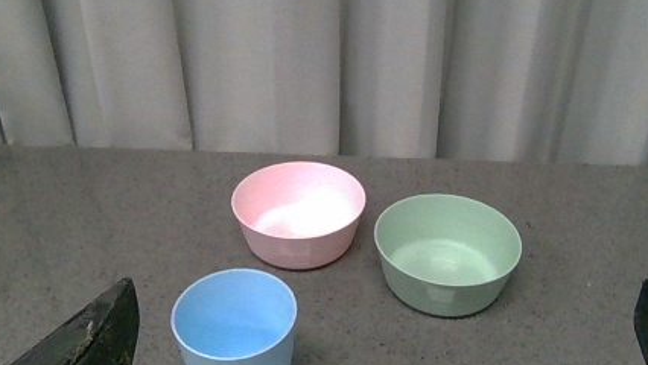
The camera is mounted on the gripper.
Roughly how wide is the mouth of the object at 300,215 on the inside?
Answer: roughly 11.7 centimeters
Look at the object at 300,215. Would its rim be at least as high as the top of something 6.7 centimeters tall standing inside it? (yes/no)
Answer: no
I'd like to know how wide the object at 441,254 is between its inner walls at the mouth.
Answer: roughly 11.2 centimeters
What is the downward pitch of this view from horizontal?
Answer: roughly 33 deg
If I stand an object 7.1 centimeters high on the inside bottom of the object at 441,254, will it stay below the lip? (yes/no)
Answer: no
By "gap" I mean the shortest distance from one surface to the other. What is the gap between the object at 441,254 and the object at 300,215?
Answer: roughly 1.7 centimeters
